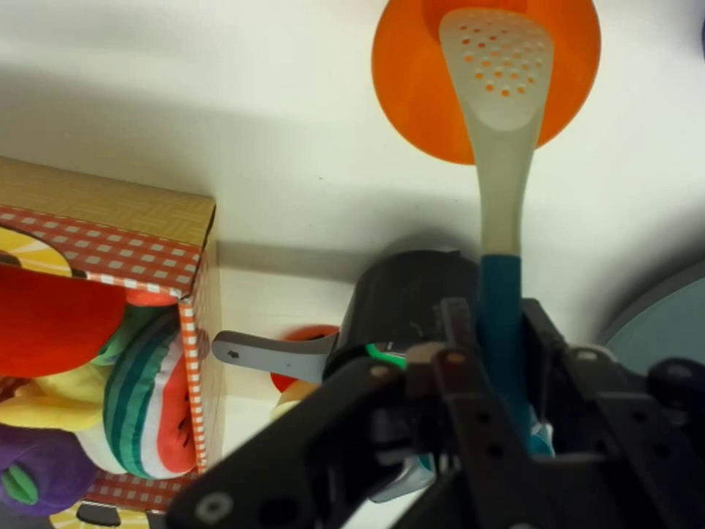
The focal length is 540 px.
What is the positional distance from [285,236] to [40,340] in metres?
0.146

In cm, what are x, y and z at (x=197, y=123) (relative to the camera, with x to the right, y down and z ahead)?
(-8.7, -7.9, 31.0)

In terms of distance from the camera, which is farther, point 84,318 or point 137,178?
point 137,178

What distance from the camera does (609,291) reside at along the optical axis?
0.348 metres

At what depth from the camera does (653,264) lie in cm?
32.8

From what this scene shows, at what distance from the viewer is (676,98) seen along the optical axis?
0.849 feet

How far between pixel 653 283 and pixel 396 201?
0.177 meters

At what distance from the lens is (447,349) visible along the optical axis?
5.07 inches

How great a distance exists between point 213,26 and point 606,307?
29.6 cm

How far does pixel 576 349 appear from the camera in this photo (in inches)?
5.03

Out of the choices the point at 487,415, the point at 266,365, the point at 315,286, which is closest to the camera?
the point at 487,415

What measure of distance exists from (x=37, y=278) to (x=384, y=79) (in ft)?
0.651

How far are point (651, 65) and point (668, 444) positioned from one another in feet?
0.739

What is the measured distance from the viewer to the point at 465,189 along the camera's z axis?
312mm

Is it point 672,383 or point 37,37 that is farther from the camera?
point 37,37

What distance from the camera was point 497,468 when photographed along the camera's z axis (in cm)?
8.3

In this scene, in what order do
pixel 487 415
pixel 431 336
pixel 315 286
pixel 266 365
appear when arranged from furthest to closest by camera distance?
pixel 315 286
pixel 266 365
pixel 431 336
pixel 487 415

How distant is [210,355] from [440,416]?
0.261 m

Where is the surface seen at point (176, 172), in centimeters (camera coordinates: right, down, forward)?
(-10.6, -5.6, 33.4)

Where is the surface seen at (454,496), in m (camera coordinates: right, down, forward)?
(0.016, 0.037, 0.085)

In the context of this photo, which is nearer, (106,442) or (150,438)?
(150,438)

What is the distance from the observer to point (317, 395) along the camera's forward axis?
113mm

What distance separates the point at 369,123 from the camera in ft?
0.962
